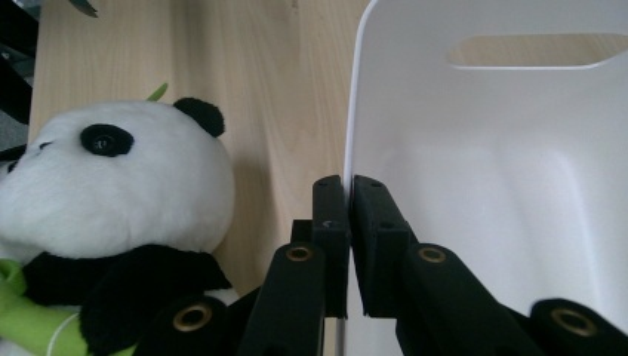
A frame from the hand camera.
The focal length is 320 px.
What depth would a depth sensor at the camera report for the bin near (489, 193)? In cm, please. 23.5
What depth would a depth sensor at the camera report for the spot at pixel (382, 214)? In cm, please. 8.2
What depth would a depth sensor at the camera report for the spot at pixel (402, 276)? In cm, please. 7.0
What depth would a depth sensor at the camera report for the spot at pixel (39, 123)? In cm, please. 29.5
What depth would a depth sensor at the camera report for the spot at pixel (190, 238)? In cm, please. 17.5
What depth would a depth sensor at the camera report for the spot at pixel (104, 94)? In cm, please. 29.8
Next, the distance between the spot at pixel (104, 94) and the bin near (489, 193). In cm, please. 34.2
